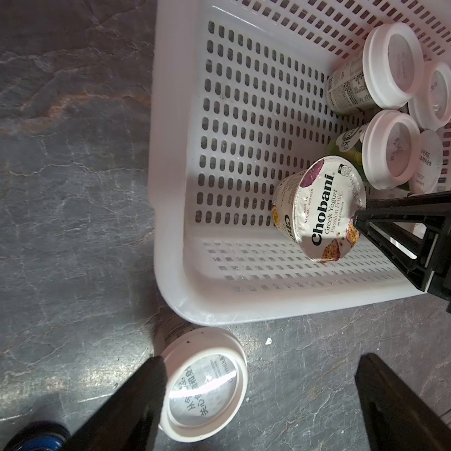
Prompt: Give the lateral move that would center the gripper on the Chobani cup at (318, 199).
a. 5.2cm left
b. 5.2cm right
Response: b. 5.2cm right

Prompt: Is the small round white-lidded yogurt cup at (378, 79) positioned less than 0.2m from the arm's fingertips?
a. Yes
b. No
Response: b. No

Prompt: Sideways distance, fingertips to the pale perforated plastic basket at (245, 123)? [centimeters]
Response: 1.6cm left

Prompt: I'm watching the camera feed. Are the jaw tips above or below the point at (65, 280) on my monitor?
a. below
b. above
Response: a. below

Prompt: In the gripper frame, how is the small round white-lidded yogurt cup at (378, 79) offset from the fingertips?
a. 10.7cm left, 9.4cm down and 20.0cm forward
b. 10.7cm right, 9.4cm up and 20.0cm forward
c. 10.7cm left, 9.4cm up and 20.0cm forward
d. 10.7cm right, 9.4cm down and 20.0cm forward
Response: b. 10.7cm right, 9.4cm up and 20.0cm forward

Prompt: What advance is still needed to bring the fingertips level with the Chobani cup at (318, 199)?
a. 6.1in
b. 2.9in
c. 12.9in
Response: a. 6.1in

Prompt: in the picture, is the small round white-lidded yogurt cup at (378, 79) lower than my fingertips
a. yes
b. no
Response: b. no

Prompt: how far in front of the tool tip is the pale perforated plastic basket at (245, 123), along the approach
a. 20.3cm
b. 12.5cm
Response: a. 20.3cm

